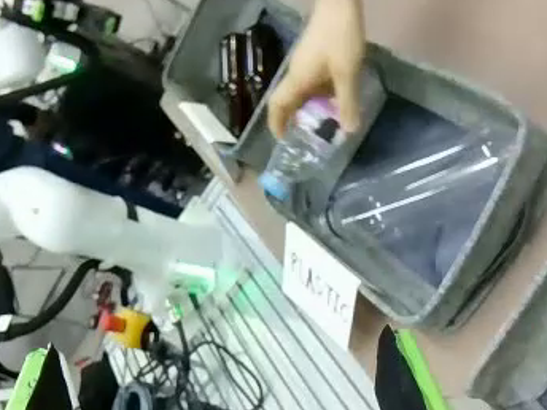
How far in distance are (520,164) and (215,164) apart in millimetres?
527

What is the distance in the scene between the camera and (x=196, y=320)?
1.020 m

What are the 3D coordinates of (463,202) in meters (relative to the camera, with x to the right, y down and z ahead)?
(0.203, -0.003, 0.597)

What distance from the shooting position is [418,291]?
0.591 metres

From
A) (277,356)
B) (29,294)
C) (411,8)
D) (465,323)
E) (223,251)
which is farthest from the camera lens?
(29,294)

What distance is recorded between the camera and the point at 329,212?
0.720 m

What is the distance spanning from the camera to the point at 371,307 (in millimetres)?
636

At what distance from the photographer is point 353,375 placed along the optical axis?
0.788 meters

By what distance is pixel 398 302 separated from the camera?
0.587 metres

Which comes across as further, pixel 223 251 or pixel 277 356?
pixel 223 251

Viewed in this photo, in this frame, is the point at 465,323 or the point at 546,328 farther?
the point at 465,323

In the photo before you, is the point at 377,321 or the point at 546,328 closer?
the point at 546,328

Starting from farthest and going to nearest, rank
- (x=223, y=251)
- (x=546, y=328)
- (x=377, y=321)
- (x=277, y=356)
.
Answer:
(x=223, y=251), (x=277, y=356), (x=377, y=321), (x=546, y=328)

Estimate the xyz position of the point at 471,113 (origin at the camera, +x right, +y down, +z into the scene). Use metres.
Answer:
(0.210, -0.096, 0.586)

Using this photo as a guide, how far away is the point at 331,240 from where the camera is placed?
689mm

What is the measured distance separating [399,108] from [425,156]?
79 mm

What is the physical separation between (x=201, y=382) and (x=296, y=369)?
22.0cm

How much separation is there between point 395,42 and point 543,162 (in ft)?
0.993

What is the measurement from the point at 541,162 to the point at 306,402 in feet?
1.657

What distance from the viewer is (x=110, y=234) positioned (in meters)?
0.912

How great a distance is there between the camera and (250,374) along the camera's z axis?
92.0 centimetres

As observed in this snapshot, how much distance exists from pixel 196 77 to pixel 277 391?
0.532 m

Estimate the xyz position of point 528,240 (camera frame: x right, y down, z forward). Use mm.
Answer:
(253, 33, 536)
